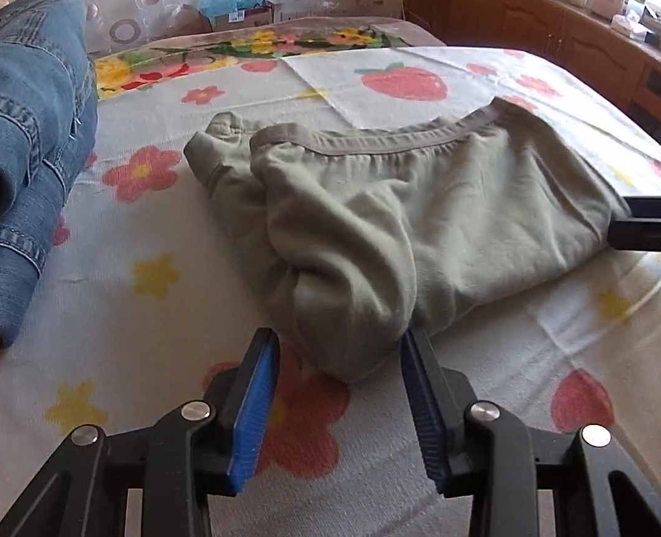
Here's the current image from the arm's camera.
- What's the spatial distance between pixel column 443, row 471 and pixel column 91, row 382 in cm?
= 13
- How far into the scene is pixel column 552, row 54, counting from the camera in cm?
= 114
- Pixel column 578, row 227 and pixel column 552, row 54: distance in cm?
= 147
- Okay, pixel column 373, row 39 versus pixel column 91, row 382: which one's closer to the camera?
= pixel column 91, row 382
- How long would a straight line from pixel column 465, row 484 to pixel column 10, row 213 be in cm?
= 20
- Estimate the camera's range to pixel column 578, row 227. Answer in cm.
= 17
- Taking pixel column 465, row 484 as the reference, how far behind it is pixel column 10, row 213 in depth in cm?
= 7
